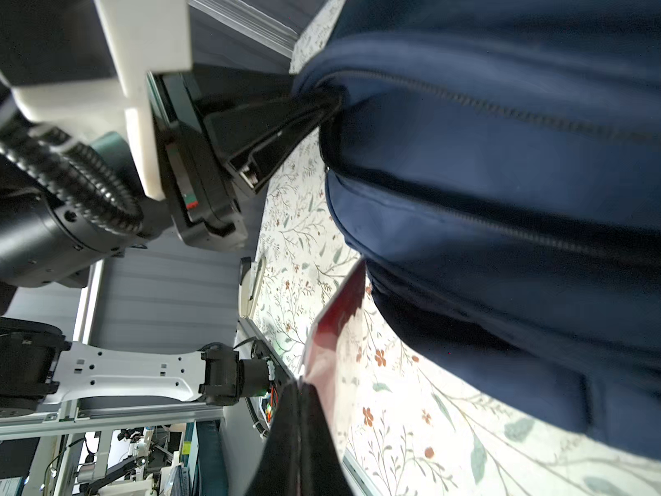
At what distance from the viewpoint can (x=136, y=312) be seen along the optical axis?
66.9 cm

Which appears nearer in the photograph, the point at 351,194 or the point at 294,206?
the point at 351,194

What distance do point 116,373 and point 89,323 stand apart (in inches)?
14.16

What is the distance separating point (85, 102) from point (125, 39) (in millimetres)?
21

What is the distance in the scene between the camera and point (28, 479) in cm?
65.2

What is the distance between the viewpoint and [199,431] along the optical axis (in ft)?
2.420

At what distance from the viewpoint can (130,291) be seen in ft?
2.159

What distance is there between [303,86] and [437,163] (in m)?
0.078

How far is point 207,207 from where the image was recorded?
0.119 metres

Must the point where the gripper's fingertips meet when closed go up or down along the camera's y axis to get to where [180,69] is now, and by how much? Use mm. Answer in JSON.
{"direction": "up", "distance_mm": 94}

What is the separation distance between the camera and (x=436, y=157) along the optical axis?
144 mm

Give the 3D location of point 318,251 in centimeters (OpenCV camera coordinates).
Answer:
(-2.3, 0.5, 46.8)

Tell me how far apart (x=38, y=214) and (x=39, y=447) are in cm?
97.7

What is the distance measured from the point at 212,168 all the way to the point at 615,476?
25.3cm

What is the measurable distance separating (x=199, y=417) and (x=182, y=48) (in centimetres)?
92.5

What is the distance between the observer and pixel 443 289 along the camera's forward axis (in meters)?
0.155

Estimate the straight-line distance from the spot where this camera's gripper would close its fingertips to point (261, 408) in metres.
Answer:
0.553

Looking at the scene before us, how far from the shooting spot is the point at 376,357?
12.71 inches

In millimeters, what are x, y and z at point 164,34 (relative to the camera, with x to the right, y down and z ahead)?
(-41, -49, 63)

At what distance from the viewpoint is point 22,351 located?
301 millimetres

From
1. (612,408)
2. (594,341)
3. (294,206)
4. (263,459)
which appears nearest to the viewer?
(263,459)

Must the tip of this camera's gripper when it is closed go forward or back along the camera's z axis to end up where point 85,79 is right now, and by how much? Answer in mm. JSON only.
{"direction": "back", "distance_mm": 32}

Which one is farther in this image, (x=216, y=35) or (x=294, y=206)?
(x=216, y=35)

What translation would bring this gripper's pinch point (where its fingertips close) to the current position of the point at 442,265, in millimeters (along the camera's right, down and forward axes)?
(69, -40, 58)

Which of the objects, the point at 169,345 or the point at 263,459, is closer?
the point at 263,459

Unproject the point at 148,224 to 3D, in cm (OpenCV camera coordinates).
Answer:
(-9.8, -1.2, 13.9)

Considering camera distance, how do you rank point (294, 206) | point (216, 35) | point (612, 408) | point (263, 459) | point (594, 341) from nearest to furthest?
1. point (263, 459)
2. point (594, 341)
3. point (612, 408)
4. point (294, 206)
5. point (216, 35)
